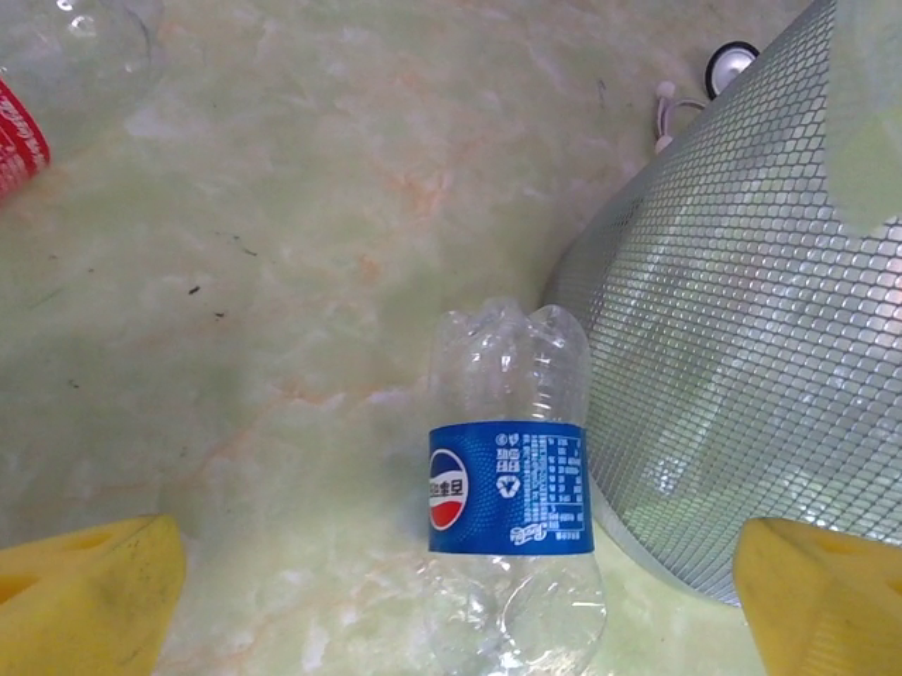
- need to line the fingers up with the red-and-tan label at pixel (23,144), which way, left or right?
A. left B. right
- A
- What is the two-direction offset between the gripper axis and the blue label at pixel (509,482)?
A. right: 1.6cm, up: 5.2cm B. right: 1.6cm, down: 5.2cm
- B
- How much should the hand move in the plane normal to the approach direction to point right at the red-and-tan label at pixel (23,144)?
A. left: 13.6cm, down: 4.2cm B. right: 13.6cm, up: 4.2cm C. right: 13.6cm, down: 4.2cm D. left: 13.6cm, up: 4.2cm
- D
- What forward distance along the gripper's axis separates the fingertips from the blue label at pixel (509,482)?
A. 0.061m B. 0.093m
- A
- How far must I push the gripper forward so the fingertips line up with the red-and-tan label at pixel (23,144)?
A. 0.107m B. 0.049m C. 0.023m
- A
